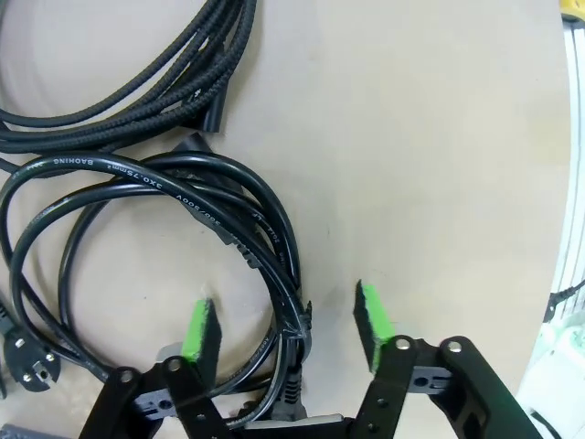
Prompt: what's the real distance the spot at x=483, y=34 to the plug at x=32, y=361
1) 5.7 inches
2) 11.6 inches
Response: 2)

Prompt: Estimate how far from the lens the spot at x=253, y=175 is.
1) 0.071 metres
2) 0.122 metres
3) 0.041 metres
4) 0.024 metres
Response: 2)

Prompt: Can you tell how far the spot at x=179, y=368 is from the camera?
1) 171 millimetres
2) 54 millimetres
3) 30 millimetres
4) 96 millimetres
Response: 4)

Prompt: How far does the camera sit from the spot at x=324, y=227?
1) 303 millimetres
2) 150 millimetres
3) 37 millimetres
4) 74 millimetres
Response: 2)

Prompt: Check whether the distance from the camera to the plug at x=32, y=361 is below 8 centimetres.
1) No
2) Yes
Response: 1)

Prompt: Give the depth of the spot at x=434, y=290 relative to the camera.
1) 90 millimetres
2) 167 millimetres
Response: 2)

